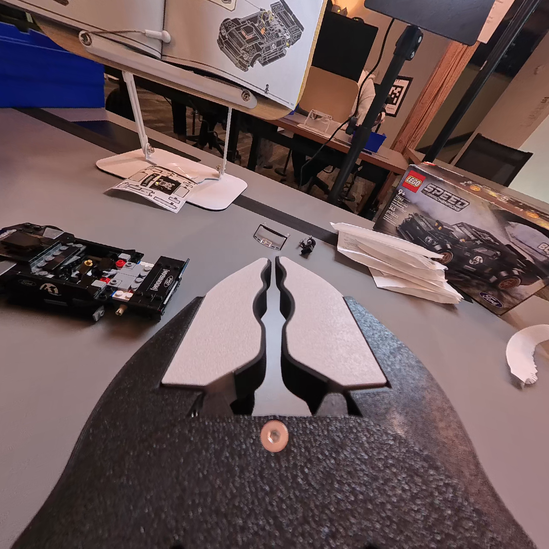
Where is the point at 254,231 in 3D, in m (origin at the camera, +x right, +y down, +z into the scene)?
(-0.032, -0.068, 0.366)

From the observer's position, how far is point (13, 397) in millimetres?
143

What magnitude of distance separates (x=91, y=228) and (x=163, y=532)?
31.9 centimetres

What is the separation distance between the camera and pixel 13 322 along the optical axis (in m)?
0.173

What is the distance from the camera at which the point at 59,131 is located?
1.418 feet

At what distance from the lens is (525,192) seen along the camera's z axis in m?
3.483

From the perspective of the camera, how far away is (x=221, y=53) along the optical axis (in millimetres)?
278

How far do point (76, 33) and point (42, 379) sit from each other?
39.0cm

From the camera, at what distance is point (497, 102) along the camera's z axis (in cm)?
405.5

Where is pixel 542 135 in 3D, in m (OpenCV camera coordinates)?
(3.650, -1.892, 3.133)

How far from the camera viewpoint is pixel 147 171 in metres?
0.377

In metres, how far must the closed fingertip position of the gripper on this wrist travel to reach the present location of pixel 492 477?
0.253

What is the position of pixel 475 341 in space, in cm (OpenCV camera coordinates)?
(27.6, 9.2, 31.7)

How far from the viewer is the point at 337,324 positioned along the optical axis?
83 mm

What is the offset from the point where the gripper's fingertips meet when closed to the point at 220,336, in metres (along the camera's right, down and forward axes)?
(-0.018, 0.029, -0.066)

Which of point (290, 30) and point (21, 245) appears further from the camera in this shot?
point (290, 30)

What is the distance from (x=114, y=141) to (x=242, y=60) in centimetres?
34.2

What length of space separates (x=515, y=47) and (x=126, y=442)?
648.8cm

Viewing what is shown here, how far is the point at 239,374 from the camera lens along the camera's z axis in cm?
6.7

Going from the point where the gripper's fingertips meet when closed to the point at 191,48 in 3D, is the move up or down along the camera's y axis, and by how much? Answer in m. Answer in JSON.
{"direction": "up", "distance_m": 0.264}

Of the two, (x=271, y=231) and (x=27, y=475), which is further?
(x=271, y=231)

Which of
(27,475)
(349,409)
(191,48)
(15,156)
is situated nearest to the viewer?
(349,409)

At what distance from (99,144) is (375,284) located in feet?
1.835

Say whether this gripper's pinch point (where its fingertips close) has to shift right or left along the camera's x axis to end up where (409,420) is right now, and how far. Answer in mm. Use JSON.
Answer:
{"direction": "right", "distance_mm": 33}

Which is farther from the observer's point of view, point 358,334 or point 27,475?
point 27,475

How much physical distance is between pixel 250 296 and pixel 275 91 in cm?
33.6

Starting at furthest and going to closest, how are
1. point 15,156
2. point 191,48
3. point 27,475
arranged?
point 15,156 > point 191,48 > point 27,475
